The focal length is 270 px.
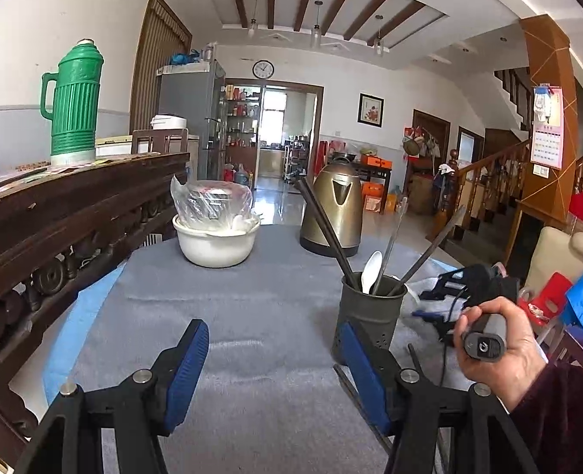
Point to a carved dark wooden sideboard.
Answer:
[36, 218]

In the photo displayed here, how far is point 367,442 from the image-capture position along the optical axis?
0.19 metres

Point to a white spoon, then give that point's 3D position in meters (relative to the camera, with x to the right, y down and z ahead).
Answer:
(371, 264), at (0.101, 0.034, 0.320)

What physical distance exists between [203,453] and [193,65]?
3174mm

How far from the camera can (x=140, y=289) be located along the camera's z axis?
384 millimetres

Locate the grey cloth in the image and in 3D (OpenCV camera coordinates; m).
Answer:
(252, 296), at (-0.063, 0.097, 0.422)

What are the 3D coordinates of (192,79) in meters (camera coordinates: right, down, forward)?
(-1.048, -1.758, 2.399)

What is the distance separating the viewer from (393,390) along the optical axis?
0.243 ft

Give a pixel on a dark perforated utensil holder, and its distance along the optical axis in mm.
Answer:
(370,308), 271 mm

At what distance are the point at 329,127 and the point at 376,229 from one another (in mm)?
2242

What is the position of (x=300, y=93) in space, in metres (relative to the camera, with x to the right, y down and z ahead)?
(0.201, -2.616, 4.343)

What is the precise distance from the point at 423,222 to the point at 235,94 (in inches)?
153.65

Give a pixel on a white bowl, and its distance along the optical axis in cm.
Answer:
(213,244), 47.0 cm

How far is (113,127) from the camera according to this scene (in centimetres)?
171.8

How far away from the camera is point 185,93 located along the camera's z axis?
245.0cm

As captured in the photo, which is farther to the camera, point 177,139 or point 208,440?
point 177,139

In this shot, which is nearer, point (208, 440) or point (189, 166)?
point (208, 440)

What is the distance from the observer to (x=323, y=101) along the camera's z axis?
425.6 cm

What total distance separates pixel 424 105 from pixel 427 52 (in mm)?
1506

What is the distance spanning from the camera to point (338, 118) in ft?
14.37

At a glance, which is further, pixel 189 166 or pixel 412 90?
pixel 412 90

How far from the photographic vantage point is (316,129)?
443.3 cm

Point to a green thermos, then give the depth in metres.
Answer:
[73, 103], 0.390 metres
